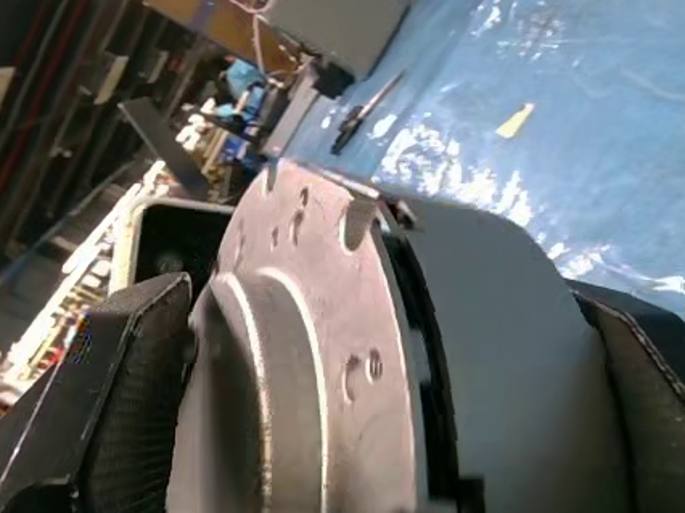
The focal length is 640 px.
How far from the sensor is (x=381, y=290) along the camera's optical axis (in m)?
0.071

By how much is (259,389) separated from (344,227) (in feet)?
0.073

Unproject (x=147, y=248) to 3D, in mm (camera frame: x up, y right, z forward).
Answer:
(2, -57, 182)

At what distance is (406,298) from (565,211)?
249mm

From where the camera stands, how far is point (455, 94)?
508mm

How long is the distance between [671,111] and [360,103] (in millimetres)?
576

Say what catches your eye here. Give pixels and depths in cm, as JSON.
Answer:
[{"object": "closed housing", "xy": [332, 428], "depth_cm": 7.5}]

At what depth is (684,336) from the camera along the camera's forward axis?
7.6 centimetres

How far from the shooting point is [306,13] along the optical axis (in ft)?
2.684

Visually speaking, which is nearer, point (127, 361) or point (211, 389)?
point (127, 361)

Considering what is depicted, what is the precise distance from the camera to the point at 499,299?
0.076 meters

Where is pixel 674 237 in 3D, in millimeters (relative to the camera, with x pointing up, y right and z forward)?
(7, 117, 235)

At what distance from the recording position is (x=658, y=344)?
2.92 inches

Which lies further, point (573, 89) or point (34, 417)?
point (573, 89)

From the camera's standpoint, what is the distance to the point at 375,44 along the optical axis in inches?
33.24

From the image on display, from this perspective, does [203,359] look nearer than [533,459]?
No

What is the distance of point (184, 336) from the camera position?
96 millimetres
